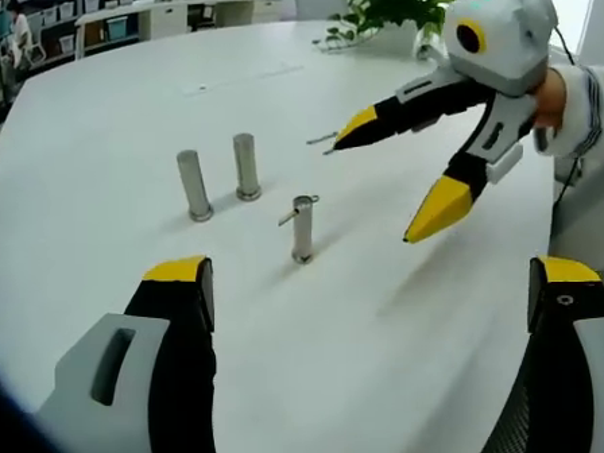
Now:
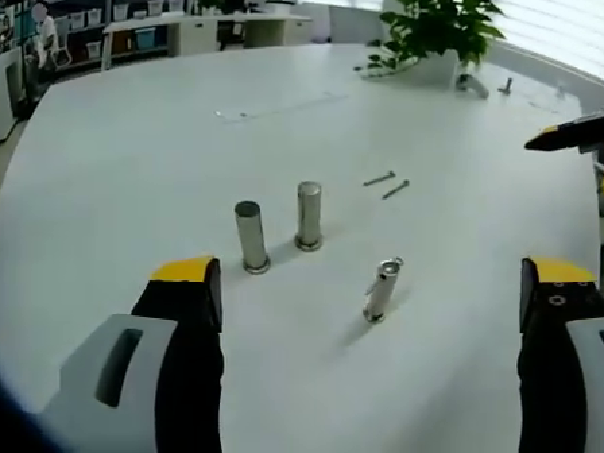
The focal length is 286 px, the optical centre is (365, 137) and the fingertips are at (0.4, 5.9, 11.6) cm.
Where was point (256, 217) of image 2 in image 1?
[194, 162]
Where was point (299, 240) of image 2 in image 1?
[241, 191]
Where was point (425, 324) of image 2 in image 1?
[352, 265]
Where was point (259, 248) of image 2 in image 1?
[201, 196]
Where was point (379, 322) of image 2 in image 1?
[308, 263]
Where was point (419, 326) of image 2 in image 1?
[347, 268]
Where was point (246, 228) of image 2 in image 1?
[187, 175]
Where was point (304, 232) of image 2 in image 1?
[243, 182]
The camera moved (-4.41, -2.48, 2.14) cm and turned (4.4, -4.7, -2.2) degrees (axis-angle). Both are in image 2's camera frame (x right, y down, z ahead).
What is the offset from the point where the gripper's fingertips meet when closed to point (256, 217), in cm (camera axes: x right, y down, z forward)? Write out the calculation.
Match in image 1: (194, 162)
Lens distortion: too large to triangulate
Depth by eye ≈ 18.9 cm
Right of the camera ≈ -7.8 cm
Down from the camera ≈ 5.7 cm
Offset = (right, down, depth) - fingertips = (-7.8, 5.7, 18.9) - (0.4, 5.9, 11.6) = (-8.2, -0.2, 7.3) cm
Is that point where the fingertips would close? no
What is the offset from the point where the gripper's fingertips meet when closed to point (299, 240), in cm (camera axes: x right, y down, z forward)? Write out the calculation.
Match in image 1: (241, 191)
Lens distortion: too large to triangulate
Depth by eye ≈ 24.4 cm
Right of the camera ≈ -6.0 cm
Down from the camera ≈ 9.4 cm
Offset = (right, down, depth) - fingertips = (-6.0, 9.4, 24.4) - (0.4, 5.9, 11.6) = (-6.4, 3.5, 12.8) cm
Is that point where the fingertips would close? no
